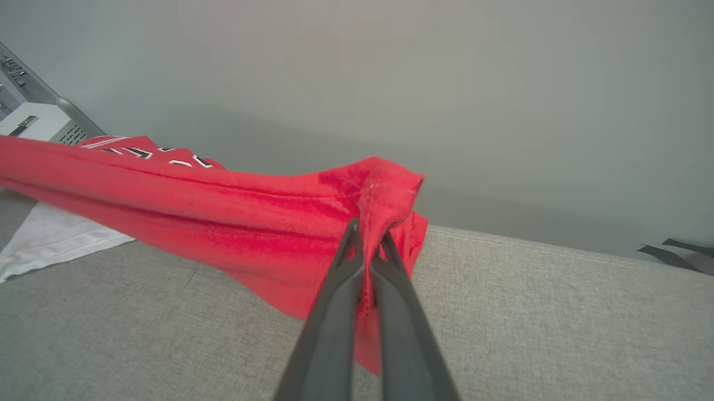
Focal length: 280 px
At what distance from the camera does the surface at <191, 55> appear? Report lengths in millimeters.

328

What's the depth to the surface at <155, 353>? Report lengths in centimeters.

15.7

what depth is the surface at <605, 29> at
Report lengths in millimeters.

193

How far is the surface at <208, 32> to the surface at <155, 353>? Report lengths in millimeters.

307

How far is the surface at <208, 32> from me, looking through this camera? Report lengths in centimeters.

29.1

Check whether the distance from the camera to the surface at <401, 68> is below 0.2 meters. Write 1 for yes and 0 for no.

0

